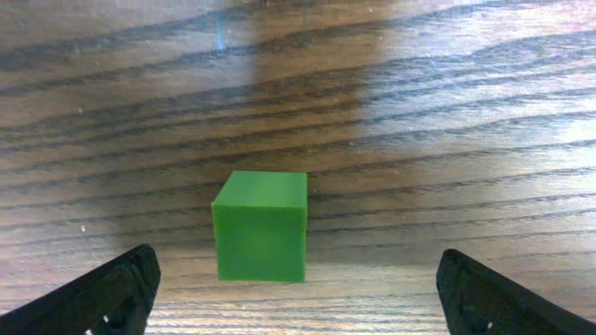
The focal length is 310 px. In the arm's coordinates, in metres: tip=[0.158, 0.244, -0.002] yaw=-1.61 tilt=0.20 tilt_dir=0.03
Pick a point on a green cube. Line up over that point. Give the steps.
Green cube: pixel (259, 226)
Going straight down, the gripper lands at: (297, 264)
Gap right in the picture ~ -0.011 m
Gap up in the picture ~ 0.019 m
Picture right, in the arm's axes = (cos(yaw), sin(yaw)) = (cos(-1.61), sin(-1.61)) = (-0.039, -0.999)
Picture up, in the arm's axes = (-sin(yaw), cos(yaw)) = (0.999, -0.039)
Move = gap right * picture right + gap up * picture up = -0.011 * (-0.039, -0.999) + 0.019 * (0.999, -0.039) = (0.019, 0.010) m
Goal = tip + move = (0.158, 0.244) + (0.019, 0.010) = (0.177, 0.254) m
Length of the move = sqrt(0.019**2 + 0.010**2) = 0.021 m
Lined up before the move (within 0.02 m)? 0.021 >= 0.02, so no
